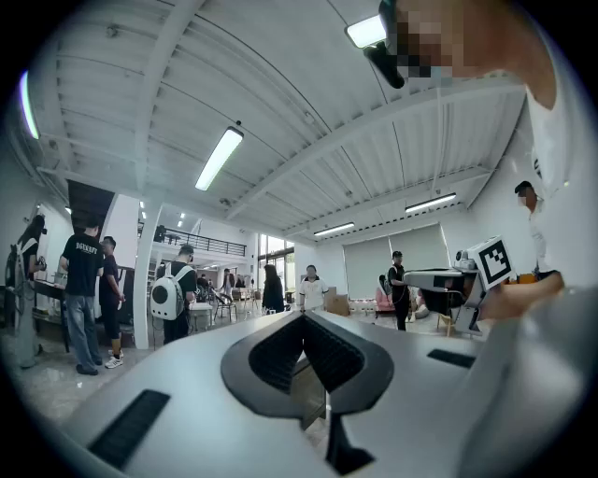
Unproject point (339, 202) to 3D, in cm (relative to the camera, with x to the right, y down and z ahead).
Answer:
(85.1, -83.6, 297.9)

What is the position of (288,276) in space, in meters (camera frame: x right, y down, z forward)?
(-0.489, 1.439, 5.411)

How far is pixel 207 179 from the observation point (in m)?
1.613

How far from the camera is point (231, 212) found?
282.2 centimetres

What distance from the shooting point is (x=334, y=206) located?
314.9 centimetres

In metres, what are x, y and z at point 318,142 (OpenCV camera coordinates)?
(0.213, -1.203, 1.524)

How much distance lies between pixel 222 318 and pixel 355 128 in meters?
4.310

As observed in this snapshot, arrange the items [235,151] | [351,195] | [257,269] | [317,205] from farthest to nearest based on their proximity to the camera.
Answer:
[257,269], [317,205], [351,195], [235,151]

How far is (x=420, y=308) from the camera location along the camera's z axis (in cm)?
268.2

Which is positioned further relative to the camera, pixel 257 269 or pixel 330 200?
pixel 257 269

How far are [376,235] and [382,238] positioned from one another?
0.260 meters

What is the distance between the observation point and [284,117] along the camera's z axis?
4.013 feet

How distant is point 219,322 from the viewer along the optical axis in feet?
8.699

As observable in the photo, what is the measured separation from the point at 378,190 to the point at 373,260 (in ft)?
8.805

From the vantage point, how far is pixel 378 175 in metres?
2.111

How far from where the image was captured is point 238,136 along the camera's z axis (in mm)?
1125

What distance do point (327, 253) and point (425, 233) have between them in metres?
3.423

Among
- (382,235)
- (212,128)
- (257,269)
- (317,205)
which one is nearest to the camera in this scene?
(212,128)

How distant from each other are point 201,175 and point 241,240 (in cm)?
426.2

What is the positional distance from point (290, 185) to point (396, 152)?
5.810ft

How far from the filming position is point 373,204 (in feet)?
9.220

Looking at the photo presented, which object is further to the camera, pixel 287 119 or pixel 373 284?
pixel 373 284

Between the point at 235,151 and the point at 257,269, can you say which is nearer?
the point at 235,151
